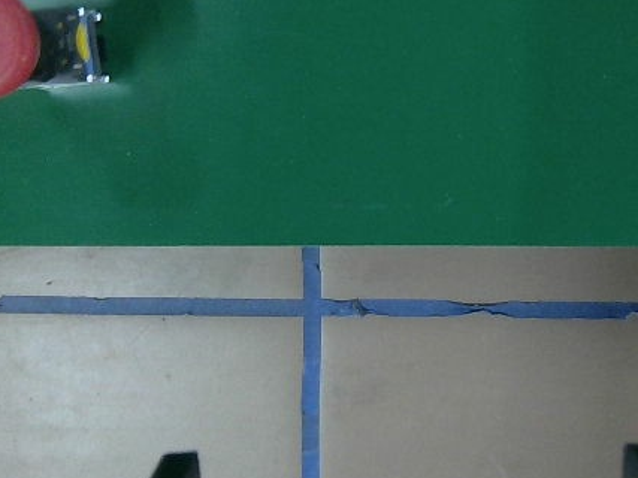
Query: How far does point (637, 387) lie from the point of view of this shot? (Unit: metres) Just the number.
Result: 0.383
Query: Depth of point (316, 445) from the viewer? (Unit: metres) Just the number.
Result: 0.403
Query: Check if point (472, 193) is closer to camera than point (160, 417). Answer yes or no.
Result: Yes.
Query: Estimate depth: point (478, 96). (Unit: metres) Just the number.
Result: 0.295
Query: the camera and point (145, 87) less than 0.4 metres apart? Answer yes or no.
Result: Yes.
Query: Looking at this photo, what's the depth of point (338, 35)? (Unit: metres) Just the number.
Result: 0.296
